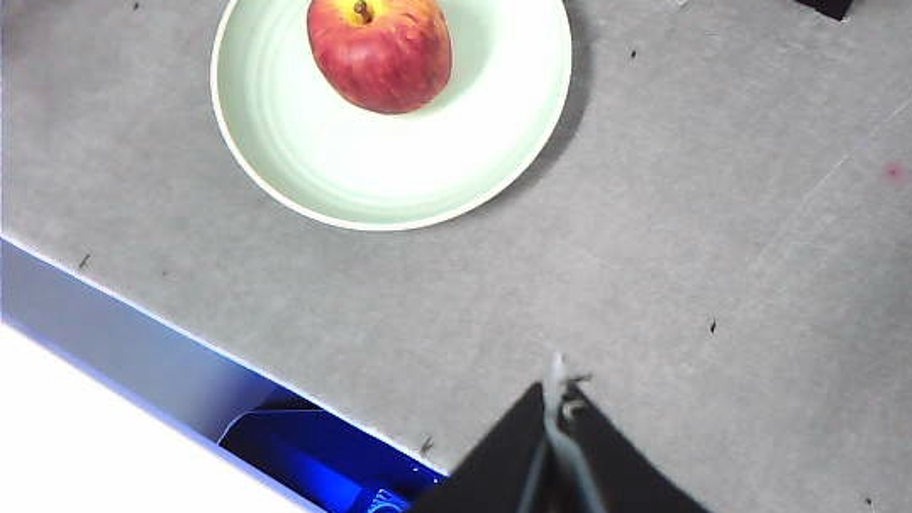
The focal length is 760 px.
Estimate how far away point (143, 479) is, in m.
0.389
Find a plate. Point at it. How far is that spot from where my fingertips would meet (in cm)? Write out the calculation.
Where the fingertips would meet: at (555, 402), depth ≈ 13.4 cm
Plate: at (356, 168), depth ≈ 42.8 cm
Forward = object depth − fingertip depth = 42.8 − 13.4 = 29.4 cm
Right of the fingertips ≈ -11.1 cm
Down from the fingertips ≈ -7.4 cm
Straight-line distance = √(forward² + right² + down²) = √(29.4² + (-11.1)² + (-7.4)²) = 32.3 cm
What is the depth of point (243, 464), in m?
0.399
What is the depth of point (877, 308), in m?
0.405
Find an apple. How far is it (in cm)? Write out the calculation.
Pixel: (378, 29)
Edge pixels: (315, 62), (444, 19)
Size in pixels = √((444 − 315)² + (62 − 19)²) = 136 px
Physical size ≈ 6.8 cm
Distance from the camera = focal length × physical size ÷ size in pixels = 760 × 6.8 ÷ 136 = 38.0 cm
